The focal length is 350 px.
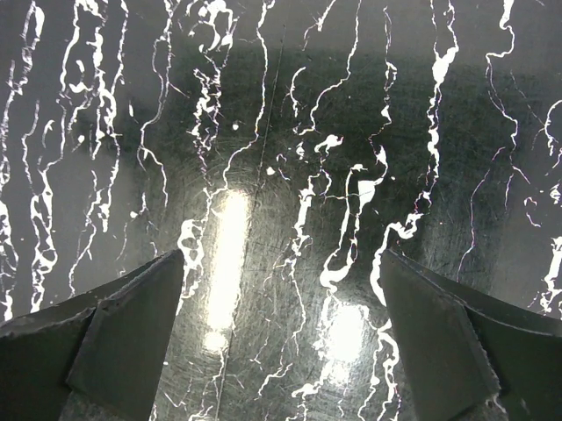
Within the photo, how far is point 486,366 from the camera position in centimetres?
7.2

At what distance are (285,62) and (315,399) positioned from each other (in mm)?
284

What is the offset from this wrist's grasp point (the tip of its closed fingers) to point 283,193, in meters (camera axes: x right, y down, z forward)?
(0.001, -0.037, 0.138)

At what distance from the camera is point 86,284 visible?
33.2cm

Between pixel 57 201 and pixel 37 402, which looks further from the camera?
pixel 57 201

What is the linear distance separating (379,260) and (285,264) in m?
0.08

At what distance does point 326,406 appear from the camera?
0.29 metres

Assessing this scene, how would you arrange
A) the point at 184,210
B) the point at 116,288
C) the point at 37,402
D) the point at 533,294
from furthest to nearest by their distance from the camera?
the point at 184,210 → the point at 533,294 → the point at 116,288 → the point at 37,402

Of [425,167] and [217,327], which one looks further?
[217,327]

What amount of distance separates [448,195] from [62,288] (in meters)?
0.36

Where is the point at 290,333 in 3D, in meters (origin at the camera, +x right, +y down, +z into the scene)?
(0.005, 0.102, 0.293)

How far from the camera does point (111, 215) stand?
12.66 inches

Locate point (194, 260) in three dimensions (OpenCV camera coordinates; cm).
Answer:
(-8.0, 4.2, 30.7)

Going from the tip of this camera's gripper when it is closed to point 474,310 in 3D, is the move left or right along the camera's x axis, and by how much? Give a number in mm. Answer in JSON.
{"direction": "right", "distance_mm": 47}

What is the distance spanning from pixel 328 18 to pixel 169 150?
6.82 inches

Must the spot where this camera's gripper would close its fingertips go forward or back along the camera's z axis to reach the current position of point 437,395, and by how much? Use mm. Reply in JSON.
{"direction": "back", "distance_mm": 54}

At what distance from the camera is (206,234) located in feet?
0.99

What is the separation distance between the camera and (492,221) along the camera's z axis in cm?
25.6

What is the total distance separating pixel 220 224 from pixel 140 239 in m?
0.08

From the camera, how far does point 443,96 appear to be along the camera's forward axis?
10.14 inches

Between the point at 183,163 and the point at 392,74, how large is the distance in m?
0.19

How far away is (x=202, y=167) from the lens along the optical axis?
0.984 ft

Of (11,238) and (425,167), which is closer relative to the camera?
(425,167)

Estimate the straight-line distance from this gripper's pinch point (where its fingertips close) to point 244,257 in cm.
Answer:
15.2

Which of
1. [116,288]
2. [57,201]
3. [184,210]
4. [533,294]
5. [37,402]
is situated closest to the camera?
[37,402]

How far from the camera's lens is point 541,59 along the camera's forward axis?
0.24 m

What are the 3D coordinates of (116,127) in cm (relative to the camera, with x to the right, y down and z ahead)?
(-15.5, -8.0, 31.5)
